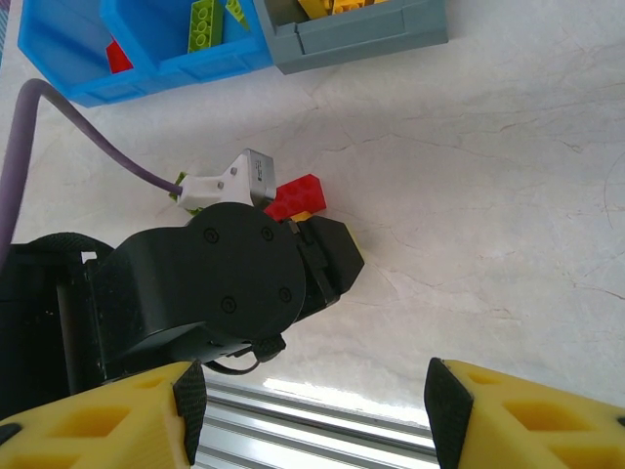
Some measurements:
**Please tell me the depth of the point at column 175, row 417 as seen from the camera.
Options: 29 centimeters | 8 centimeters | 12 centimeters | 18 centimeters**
8 centimeters

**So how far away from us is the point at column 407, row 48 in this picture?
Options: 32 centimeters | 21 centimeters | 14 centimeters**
32 centimeters

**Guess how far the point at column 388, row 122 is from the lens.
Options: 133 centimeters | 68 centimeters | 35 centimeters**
35 centimeters

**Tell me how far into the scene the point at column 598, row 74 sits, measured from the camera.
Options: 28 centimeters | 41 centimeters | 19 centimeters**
28 centimeters

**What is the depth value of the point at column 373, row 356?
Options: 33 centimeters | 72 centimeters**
33 centimeters

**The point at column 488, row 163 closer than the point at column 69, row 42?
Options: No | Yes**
Yes

